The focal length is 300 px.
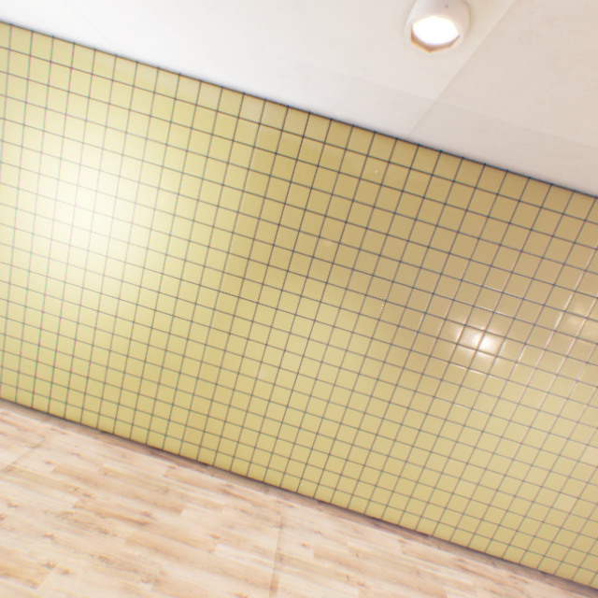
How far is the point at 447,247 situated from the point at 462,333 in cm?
99

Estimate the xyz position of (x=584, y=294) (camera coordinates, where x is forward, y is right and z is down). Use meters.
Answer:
(3.19, 3.05, -0.04)

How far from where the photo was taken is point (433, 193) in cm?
312

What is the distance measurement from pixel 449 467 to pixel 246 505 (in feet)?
8.30

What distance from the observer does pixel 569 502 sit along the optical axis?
367 centimetres

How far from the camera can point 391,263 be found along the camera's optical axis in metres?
3.29

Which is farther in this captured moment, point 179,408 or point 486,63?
point 179,408

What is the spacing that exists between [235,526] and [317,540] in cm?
94

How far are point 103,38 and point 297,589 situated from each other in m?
5.56

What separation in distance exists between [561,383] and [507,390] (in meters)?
0.57

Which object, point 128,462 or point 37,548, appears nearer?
point 37,548

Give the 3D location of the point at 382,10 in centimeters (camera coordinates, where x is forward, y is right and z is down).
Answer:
(153, 43, -148)

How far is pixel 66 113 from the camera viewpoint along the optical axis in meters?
3.25

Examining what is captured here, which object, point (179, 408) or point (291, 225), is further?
point (179, 408)

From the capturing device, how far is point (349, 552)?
3377 mm

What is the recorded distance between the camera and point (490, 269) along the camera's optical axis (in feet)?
10.6

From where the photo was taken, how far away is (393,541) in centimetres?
367

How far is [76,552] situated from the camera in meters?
2.65

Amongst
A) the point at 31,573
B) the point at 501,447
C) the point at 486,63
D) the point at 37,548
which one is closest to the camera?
the point at 486,63

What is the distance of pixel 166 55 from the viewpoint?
2768mm

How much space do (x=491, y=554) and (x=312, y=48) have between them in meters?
5.88

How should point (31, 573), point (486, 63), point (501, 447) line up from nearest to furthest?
point (486, 63), point (31, 573), point (501, 447)

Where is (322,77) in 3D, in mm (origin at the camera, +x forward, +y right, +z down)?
(2328, 186, -1728)
